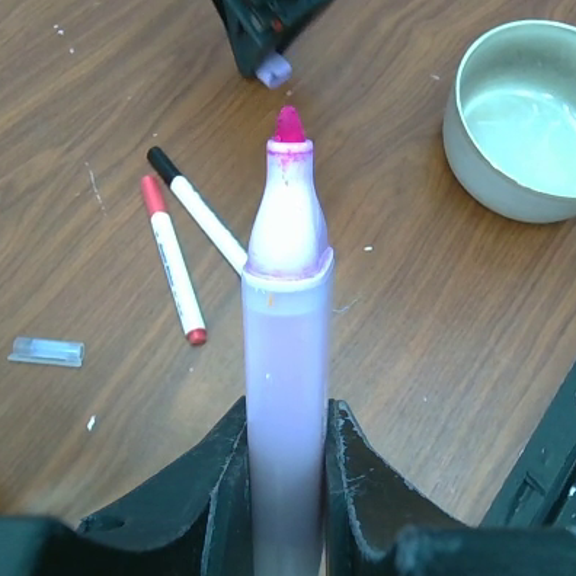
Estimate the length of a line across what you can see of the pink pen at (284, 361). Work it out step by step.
True size ≈ 1.5 cm
Edges: (244, 360), (327, 363)
Apparent size = √((327 - 244)² + (363 - 360)²) = 83 px
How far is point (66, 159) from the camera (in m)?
0.395
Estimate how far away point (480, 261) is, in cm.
40.5
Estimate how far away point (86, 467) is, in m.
0.335
